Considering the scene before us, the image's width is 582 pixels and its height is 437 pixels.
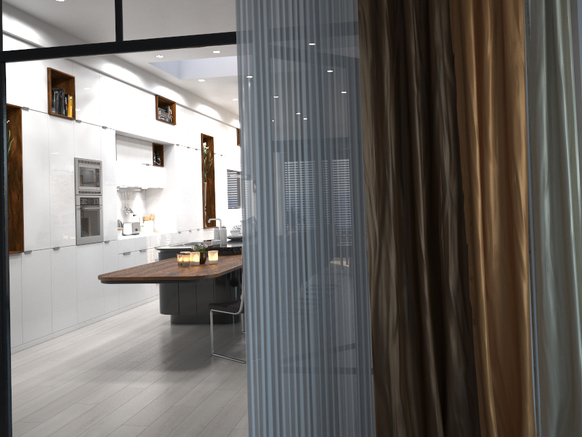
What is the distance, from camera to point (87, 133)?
23.8 feet

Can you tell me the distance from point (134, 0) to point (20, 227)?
12.5 ft

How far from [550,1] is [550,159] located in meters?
0.62

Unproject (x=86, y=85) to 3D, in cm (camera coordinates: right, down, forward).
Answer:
(-245, -160, 723)

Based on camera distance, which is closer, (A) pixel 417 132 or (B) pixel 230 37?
(A) pixel 417 132

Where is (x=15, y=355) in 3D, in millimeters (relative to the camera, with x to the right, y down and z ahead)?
(-2600, 1284, 5847)

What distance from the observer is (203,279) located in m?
4.94

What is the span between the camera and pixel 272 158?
99.4 inches

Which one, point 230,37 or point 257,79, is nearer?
point 257,79

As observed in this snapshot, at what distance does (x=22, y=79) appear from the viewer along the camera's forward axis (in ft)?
19.9

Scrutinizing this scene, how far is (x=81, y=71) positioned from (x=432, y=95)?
584 cm

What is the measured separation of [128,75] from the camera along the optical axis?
819 centimetres

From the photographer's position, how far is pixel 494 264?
2292 mm

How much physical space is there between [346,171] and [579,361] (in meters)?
1.12

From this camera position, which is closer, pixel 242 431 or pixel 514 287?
pixel 514 287

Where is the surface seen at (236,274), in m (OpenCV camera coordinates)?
(-0.61, 0.62, 6.82)

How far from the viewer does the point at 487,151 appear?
2.28m

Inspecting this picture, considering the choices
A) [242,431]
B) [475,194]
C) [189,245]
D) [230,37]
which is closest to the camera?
[475,194]

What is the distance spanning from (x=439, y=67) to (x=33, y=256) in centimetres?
514

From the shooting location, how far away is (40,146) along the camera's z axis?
6.34m

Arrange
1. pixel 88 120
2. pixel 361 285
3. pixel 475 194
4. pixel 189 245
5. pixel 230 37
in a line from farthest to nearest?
pixel 189 245 > pixel 88 120 > pixel 230 37 > pixel 361 285 > pixel 475 194

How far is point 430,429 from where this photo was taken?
2.27 metres

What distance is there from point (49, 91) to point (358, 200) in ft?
16.8
